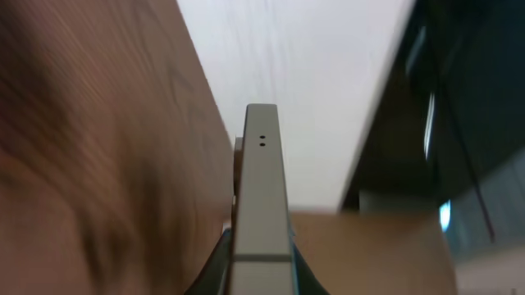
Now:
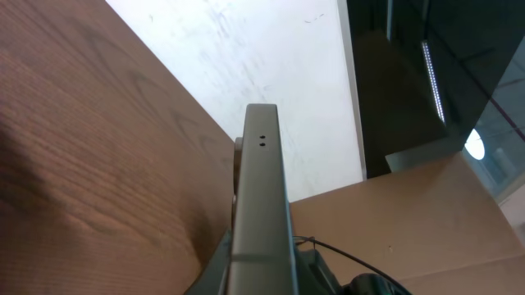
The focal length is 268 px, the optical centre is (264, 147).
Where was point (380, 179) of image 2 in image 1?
[352, 217]
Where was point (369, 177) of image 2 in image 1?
[343, 209]
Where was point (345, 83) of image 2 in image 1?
[365, 108]
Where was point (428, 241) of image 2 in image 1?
[378, 293]
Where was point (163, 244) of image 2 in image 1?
[94, 219]
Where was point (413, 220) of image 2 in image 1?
[371, 267]
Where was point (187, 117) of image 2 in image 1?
[183, 77]
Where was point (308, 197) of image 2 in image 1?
hidden
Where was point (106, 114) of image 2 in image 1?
[77, 26]
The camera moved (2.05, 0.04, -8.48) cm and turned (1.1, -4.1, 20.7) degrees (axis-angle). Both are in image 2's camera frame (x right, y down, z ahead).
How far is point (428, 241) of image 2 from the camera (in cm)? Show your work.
Same point in image 1: (378, 293)
Lens distortion: small
Without the rotation = (378, 293) rotated by (-1.1, 4.1, -20.7) degrees = (450, 250)
Disparity in x = 450 - 428 = 22 px
Pixels from centre = 450 - 264 = 186 px
Depth = (focal length · move right - pixels from centre · move ahead) / disparity = (268 · 2.05 - 186 · (-8.48)) / 22 = (549.4 - (-1577.28)) / 22 = 2126.68 / 22 = 96.7 cm
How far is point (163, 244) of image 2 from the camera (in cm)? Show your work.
Same point in image 1: (94, 219)
Lens distortion: small
Without the rotation = (94, 219) rotated by (-1.1, 4.1, -20.7) degrees = (154, 272)
Disparity in y = 272 - 244 = 28 px
Pixels from centre = 272 - 147 = 125 px
Depth = (focal length · move down - pixels from centre · move ahead) / disparity = (268 · 0.04 - 125 · (-8.48)) / 28 = (10.72 - (-1060)) / 28 = 1070.72 / 28 = 38.2 cm
